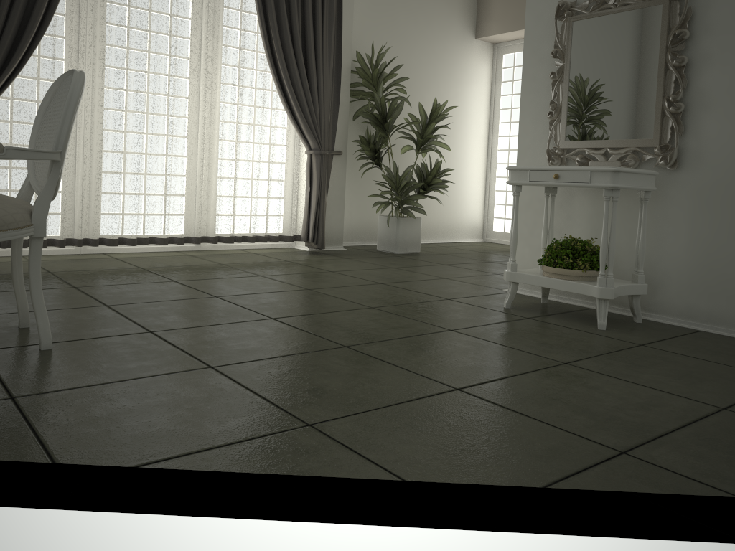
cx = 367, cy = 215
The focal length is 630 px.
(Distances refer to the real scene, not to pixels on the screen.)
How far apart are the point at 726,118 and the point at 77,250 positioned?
453cm

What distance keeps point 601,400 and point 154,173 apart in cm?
402

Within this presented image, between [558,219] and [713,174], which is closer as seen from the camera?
[713,174]

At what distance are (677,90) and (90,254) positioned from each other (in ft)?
14.2

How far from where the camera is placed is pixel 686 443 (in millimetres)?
1724

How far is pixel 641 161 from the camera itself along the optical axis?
138 inches

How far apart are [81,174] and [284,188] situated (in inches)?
69.9

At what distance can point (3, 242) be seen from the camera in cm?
438

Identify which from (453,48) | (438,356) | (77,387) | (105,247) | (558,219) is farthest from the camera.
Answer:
(453,48)

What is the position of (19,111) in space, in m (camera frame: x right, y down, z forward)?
(-2.43, -0.73, 4.42)

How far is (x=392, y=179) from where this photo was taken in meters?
6.10

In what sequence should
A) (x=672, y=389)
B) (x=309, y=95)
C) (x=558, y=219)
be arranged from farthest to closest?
(x=309, y=95), (x=558, y=219), (x=672, y=389)

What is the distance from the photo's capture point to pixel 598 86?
3643mm

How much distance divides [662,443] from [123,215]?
14.0 ft

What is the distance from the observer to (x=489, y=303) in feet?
12.2

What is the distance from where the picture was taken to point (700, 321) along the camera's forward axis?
3257 millimetres

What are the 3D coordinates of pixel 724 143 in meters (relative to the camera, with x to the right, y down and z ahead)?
(1.79, -0.36, 3.17)

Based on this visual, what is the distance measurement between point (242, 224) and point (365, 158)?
148 centimetres

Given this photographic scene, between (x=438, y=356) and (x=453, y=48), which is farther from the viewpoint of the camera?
(x=453, y=48)

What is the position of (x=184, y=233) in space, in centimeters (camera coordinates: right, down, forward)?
(-150, 15, 518)

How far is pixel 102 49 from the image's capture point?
4.70m

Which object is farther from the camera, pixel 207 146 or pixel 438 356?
pixel 207 146

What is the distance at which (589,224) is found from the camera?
376 centimetres
